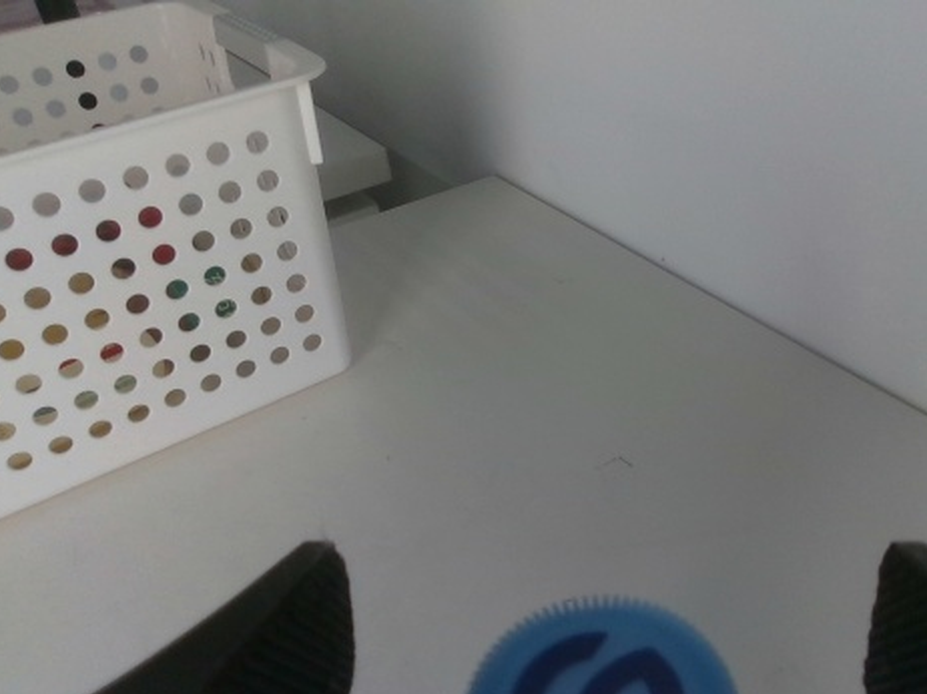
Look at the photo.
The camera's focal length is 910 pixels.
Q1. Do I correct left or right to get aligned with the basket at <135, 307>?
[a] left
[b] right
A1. a

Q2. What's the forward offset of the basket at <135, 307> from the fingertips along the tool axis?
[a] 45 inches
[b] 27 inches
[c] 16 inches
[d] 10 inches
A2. d

